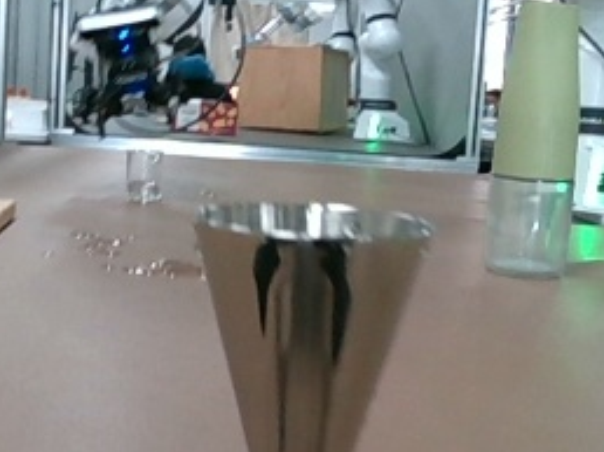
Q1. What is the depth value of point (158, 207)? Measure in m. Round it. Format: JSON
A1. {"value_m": 1.08}

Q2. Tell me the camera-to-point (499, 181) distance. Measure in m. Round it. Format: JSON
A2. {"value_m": 0.80}

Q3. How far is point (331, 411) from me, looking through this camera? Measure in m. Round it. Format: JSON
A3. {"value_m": 0.17}

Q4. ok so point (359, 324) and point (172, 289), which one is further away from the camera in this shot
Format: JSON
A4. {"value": "point (172, 289)"}

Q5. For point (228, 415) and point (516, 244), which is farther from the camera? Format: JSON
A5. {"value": "point (516, 244)"}

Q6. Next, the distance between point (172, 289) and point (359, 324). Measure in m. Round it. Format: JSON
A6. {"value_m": 0.49}

